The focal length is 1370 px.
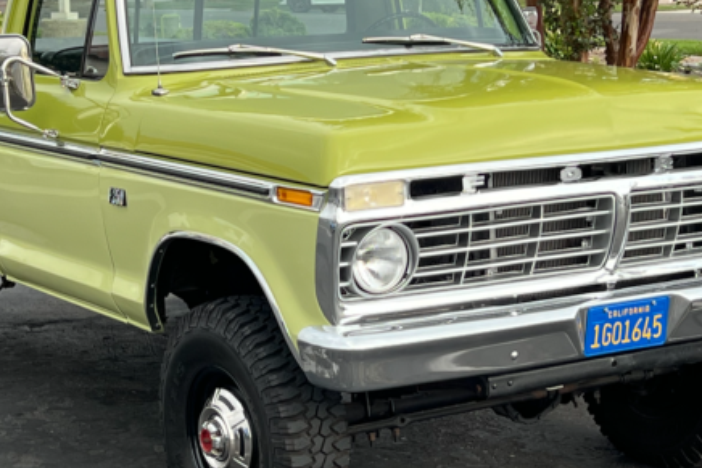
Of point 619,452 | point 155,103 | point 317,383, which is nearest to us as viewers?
point 317,383

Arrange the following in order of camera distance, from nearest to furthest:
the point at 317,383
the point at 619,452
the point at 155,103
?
the point at 317,383
the point at 155,103
the point at 619,452

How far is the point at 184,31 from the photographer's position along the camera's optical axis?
5.35m

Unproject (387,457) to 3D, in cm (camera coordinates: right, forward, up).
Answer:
(15, 578, -94)

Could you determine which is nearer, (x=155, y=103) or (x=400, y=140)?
(x=400, y=140)

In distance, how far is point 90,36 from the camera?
5.44m

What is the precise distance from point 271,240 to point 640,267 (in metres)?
1.25

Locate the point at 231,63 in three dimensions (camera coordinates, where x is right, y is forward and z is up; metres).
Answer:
(-0.47, 5.33, 0.67)

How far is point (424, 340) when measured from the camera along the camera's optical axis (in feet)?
13.2

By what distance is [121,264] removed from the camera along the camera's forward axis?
5.06m

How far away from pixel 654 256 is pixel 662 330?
28 centimetres

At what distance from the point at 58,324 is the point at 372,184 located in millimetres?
4588

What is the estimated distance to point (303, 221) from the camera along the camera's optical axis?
4056 mm

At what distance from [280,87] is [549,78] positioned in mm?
974

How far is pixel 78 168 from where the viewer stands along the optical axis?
525 centimetres

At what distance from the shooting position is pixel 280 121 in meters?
4.26

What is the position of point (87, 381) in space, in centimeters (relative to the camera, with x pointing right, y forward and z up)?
(-134, 695, -75)

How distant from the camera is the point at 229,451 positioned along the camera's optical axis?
4589mm

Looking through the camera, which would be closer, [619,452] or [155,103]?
[155,103]

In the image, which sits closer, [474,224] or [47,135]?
[474,224]

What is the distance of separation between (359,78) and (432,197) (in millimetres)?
1118

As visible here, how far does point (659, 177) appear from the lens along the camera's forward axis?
4472 millimetres

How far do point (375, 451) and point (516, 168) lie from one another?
205 centimetres
